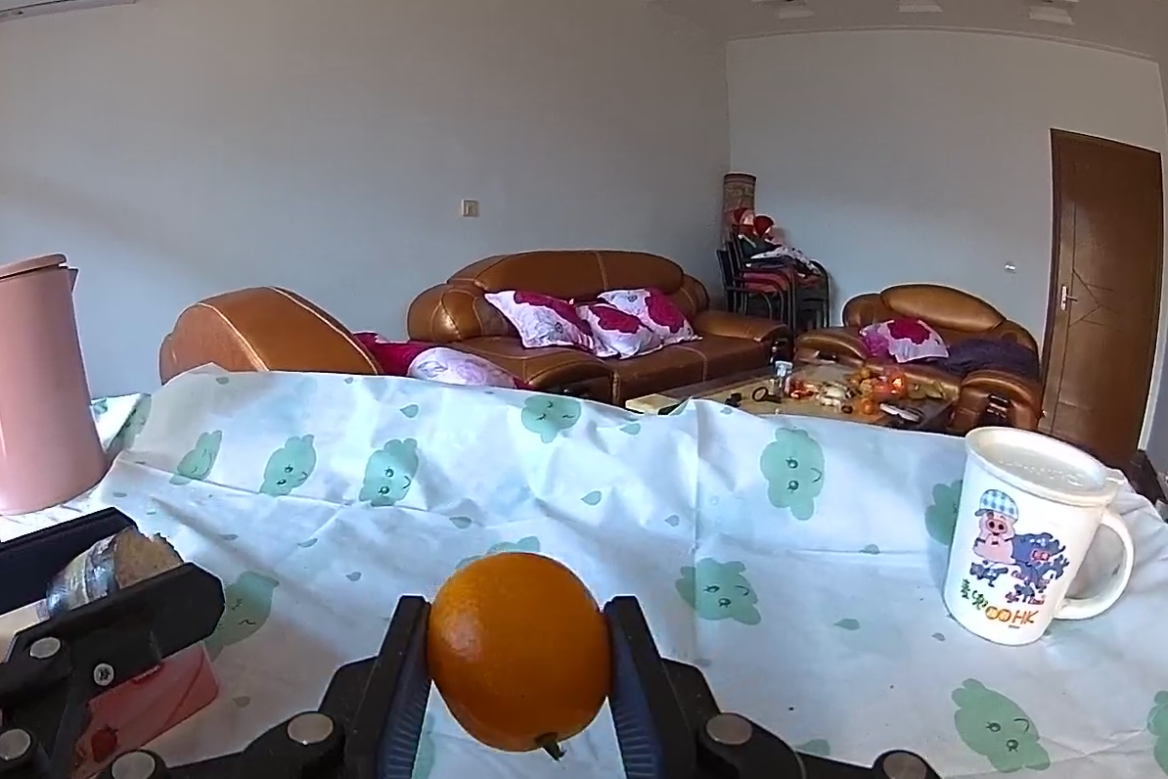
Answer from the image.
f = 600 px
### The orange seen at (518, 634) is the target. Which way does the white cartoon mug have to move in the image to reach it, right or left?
left

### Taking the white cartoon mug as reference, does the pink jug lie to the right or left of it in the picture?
left

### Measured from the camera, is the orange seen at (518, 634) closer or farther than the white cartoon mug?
closer

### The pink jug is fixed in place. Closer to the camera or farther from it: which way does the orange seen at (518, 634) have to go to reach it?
farther

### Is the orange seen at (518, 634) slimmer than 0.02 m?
no

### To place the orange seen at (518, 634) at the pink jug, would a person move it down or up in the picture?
up

